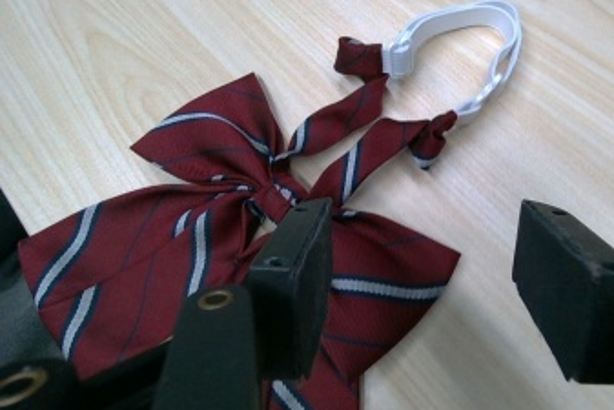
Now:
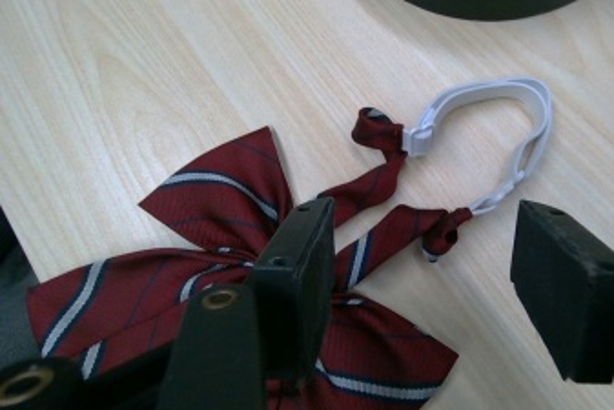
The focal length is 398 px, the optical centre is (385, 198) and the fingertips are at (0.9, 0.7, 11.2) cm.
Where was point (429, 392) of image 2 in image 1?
[435, 291]
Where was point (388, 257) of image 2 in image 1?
[378, 167]
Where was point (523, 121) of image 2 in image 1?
[495, 43]
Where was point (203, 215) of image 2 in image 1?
[194, 150]
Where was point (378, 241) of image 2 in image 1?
[366, 154]
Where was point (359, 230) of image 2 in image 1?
[348, 145]
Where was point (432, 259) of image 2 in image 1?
[424, 166]
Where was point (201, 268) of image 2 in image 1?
[195, 201]
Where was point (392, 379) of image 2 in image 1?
[398, 281]
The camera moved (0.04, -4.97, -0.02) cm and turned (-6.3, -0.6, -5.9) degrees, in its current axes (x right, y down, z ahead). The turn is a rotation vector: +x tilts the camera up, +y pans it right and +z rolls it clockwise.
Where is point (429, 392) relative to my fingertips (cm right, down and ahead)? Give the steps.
In image 1: (435, 291)
Lens distortion: small
With the camera's turn undone = (435, 291) rotated by (6.3, 0.6, 5.9) degrees = (431, 251)
Disparity in y = 251 - 392 = -141 px
Pixels from centre = 251 - 198 = 53 px
Depth = (focal length * move down - pixels from centre * move ahead) / disparity = (398 * (-4.97) - 53 * (-0.02)) / (-141) = (-1978.06 - (-1.06)) / (-141) = -1977 / (-141) = 14.0 cm
Right of the camera = (x - centre x) * depth / focal length = (429 - 385) * 14.0 / 398 = 1.5 cm
Down from the camera = (y - centre y) * depth / focal length = (392 - 198) * 14.0 / 398 = 6.8 cm
Offset = (right, down, depth) - fingertips = (1.5, 6.8, 14.0) - (0.9, 0.7, 11.2) = (0.6, 6.1, 2.8) cm
Would the fingertips close on that exact spot? no
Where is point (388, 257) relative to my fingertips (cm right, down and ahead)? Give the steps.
In image 1: (378, 167)
Lens distortion: small
With the camera's turn undone = (378, 167) rotated by (6.3, 0.6, 5.9) degrees = (388, 122)
Disparity in y = 122 - 257 = -135 px
Pixels from centre = 122 - 198 = -76 px
Depth = (focal length * move down - pixels from centre * move ahead) / disparity = (398 * (-4.97) - (-76) * (-0.02)) / (-135) = (-1978.06 - 1.52) / (-135) = -1979.58 / (-135) = 14.7 cm
Right of the camera = (x - centre x) * depth / focal length = (388 - 385) * 14.7 / 398 = 0.1 cm
Down from the camera = (y - centre y) * depth / focal length = (257 - 198) * 14.7 / 398 = 2.2 cm
Offset = (right, down, depth) - fingertips = (0.1, 2.2, 14.7) - (0.9, 0.7, 11.2) = (-0.8, 1.5, 3.5) cm
Would the fingertips close on that exact spot? no
